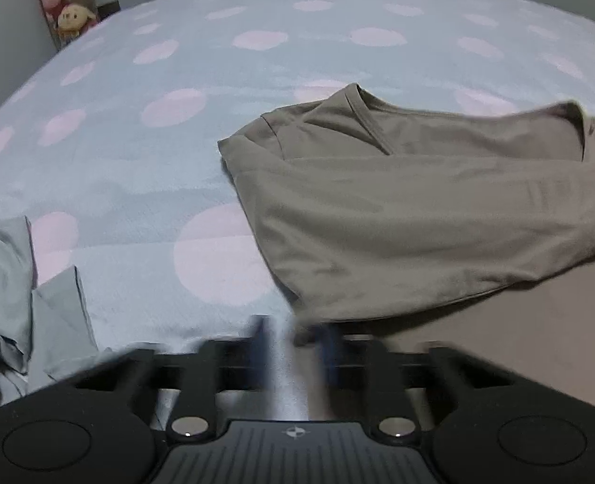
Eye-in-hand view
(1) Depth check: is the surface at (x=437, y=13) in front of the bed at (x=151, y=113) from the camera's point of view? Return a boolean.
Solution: False
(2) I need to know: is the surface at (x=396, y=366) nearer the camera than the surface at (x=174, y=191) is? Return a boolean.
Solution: True
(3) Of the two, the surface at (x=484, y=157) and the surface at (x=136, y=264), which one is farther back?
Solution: The surface at (x=484, y=157).
